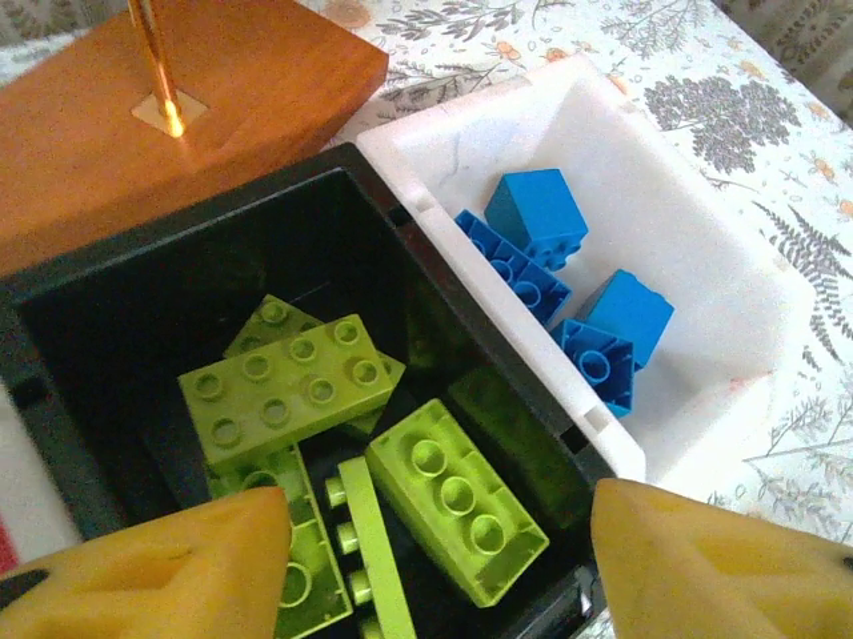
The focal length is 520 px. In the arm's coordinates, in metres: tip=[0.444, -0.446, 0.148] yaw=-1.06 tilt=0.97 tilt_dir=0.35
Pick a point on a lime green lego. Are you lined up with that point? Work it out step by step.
Lime green lego: at (433, 475)
Where the gripper would land if it went straight down: (380, 550)
Error right in the picture ~ 0.017 m
Error up in the picture ~ 0.024 m
Picture right, in the arm's axes = (cos(yaw), sin(yaw)) = (cos(-1.06), sin(-1.06)) = (0.489, -0.872)
Picture up, in the arm's axes = (-sin(yaw), cos(yaw)) = (0.872, 0.489)
Move = error right * picture right + error up * picture up = 0.017 * (0.489, -0.872) + 0.024 * (0.872, 0.489) = (0.029, -0.003) m
Goal = tip + move = (0.444, -0.446) + (0.029, -0.003) = (0.473, -0.449) m
Length of the move = sqrt(0.029**2 + (-0.003)**2) = 0.029 m
Lined up (within 0.02 m)? 0.029 >= 0.02, so no
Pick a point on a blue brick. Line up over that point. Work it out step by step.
Blue brick: at (603, 356)
Where the gripper would land if it went straight down: (380, 550)
Error right in the picture ~ 0.084 m
Error up in the picture ~ 0.071 m
Picture right, in the arm's axes = (cos(yaw), sin(yaw)) = (cos(-1.06), sin(-1.06)) = (0.489, -0.872)
Picture up, in the arm's axes = (-sin(yaw), cos(yaw)) = (0.872, 0.489)
Move = error right * picture right + error up * picture up = 0.084 * (0.489, -0.872) + 0.071 * (0.872, 0.489) = (0.103, -0.039) m
Goal = tip + move = (0.444, -0.446) + (0.103, -0.039) = (0.547, -0.485) m
Length of the move = sqrt(0.103**2 + (-0.039)**2) = 0.110 m
Already lined up (within 0.02 m)? 0.110 >= 0.02, so no
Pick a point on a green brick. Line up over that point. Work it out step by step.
Green brick: at (256, 402)
Where the gripper would land if it went straight down: (380, 550)
Error right in the picture ~ -0.044 m
Error up in the picture ~ 0.042 m
Picture right, in the arm's axes = (cos(yaw), sin(yaw)) = (cos(-1.06), sin(-1.06)) = (0.489, -0.872)
Picture up, in the arm's axes = (-sin(yaw), cos(yaw)) = (0.872, 0.489)
Move = error right * picture right + error up * picture up = -0.044 * (0.489, -0.872) + 0.042 * (0.872, 0.489) = (0.015, 0.059) m
Goal = tip + move = (0.444, -0.446) + (0.015, 0.059) = (0.459, -0.387) m
Length of the move = sqrt(0.015**2 + 0.059**2) = 0.061 m
Already lined up (within 0.02 m)? 0.061 >= 0.02, so no
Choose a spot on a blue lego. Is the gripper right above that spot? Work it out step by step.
Blue lego: at (531, 209)
Where the gripper would land if it went straight down: (380, 550)
Error right in the picture ~ 0.064 m
Error up in the picture ~ 0.147 m
Picture right, in the arm's axes = (cos(yaw), sin(yaw)) = (cos(-1.06), sin(-1.06)) = (0.489, -0.872)
Picture up, in the arm's axes = (-sin(yaw), cos(yaw)) = (0.872, 0.489)
Move = error right * picture right + error up * picture up = 0.064 * (0.489, -0.872) + 0.147 * (0.872, 0.489) = (0.159, 0.016) m
Goal = tip + move = (0.444, -0.446) + (0.159, 0.016) = (0.603, -0.430) m
Length of the move = sqrt(0.159**2 + 0.016**2) = 0.160 m
Lined up (within 0.02 m)? 0.160 >= 0.02, so no
